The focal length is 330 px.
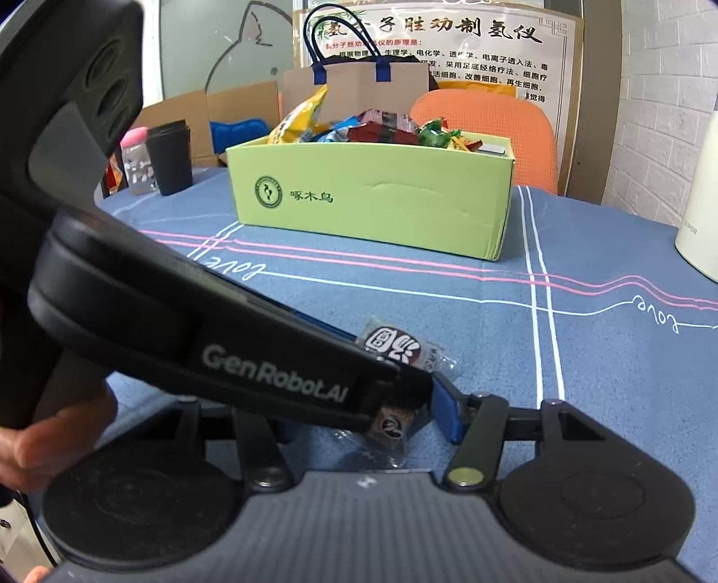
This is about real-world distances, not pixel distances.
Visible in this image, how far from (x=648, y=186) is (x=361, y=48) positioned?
96.8 centimetres

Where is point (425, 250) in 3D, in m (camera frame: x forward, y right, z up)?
(0.297, 0.049, 0.044)

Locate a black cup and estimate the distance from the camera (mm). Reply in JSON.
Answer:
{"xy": [169, 157], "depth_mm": 455}

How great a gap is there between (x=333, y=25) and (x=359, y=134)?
0.980 meters

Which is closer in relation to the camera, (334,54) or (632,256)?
(632,256)

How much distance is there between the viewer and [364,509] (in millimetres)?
48

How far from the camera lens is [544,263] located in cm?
27.7

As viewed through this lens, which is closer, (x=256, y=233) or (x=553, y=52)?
(x=256, y=233)

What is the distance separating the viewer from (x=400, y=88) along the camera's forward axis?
2.505 feet

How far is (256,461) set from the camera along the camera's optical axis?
60 millimetres

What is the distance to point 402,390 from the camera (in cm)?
13.0

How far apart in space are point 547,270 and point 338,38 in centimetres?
110.0

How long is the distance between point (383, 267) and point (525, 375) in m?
0.145

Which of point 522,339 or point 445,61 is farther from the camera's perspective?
point 445,61

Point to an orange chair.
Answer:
(489, 130)

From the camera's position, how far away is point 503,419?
8.2 centimetres

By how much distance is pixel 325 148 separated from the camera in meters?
0.269

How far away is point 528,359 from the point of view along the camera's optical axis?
186 millimetres

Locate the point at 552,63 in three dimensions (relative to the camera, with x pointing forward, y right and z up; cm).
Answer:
(73.2, 56.6, 73.5)
